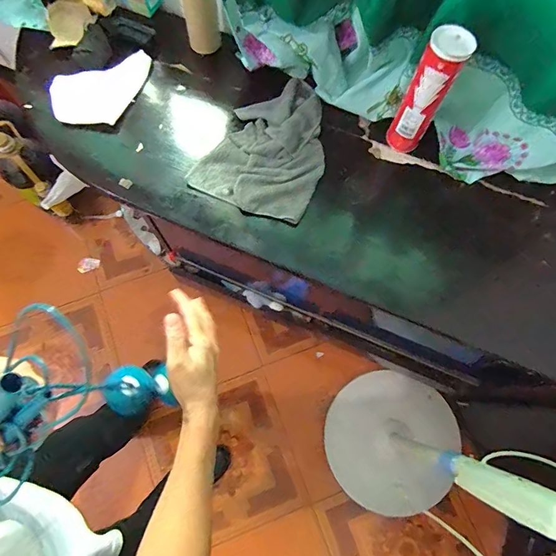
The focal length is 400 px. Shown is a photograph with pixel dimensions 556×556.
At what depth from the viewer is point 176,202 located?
78.2 cm

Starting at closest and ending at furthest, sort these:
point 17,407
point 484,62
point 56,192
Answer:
point 17,407 → point 484,62 → point 56,192

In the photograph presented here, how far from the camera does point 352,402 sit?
48.05 inches

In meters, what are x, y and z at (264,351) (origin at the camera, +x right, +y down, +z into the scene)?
(-0.043, 0.239, 1.292)

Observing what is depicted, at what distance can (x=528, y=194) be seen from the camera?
0.793m

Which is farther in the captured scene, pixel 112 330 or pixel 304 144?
pixel 112 330

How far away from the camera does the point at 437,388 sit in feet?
3.644

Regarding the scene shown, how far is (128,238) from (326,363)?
79.9cm

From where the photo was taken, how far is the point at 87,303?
4.352 feet

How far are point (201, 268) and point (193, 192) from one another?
0.459m

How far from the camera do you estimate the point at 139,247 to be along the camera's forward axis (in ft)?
4.522

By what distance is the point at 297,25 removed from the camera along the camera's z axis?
713mm

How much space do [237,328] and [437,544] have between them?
2.742ft

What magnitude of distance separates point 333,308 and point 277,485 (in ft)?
1.795

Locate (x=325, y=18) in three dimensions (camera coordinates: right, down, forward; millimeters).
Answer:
(82, -451, 694)

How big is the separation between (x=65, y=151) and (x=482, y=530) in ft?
4.516

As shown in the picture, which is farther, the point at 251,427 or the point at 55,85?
the point at 251,427

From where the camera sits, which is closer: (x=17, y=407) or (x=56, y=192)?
(x=17, y=407)

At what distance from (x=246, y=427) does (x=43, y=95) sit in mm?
998

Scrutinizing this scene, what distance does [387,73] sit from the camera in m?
0.774

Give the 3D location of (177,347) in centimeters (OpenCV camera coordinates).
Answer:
(-10.9, 7.6, 43.7)

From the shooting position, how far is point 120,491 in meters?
1.213

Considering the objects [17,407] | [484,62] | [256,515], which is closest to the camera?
[17,407]
